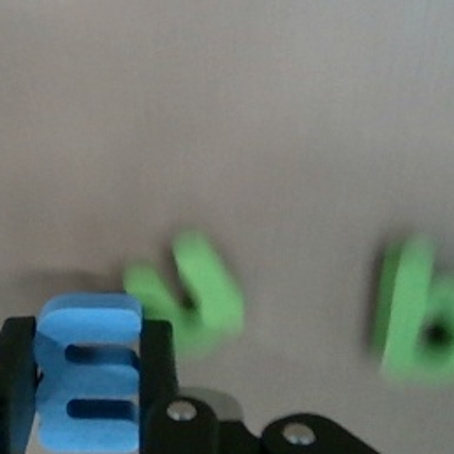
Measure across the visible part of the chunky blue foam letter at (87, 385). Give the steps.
Physical span ≈ 3.5 cm
Edges: (87, 292), (87, 453)
Span in the image = 453 - 292 = 161 px
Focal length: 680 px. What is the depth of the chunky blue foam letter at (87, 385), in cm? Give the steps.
Depth = focal length × physical span / span in the image = 680 × 3.5 / 161 = 14.8 cm
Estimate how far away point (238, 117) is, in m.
0.17
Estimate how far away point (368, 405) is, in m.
0.18
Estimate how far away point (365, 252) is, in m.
0.17
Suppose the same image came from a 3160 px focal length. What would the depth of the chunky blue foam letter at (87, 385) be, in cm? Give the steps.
Depth = focal length × physical span / span in the image = 3160 × 3.5 / 161 = 68.7 cm
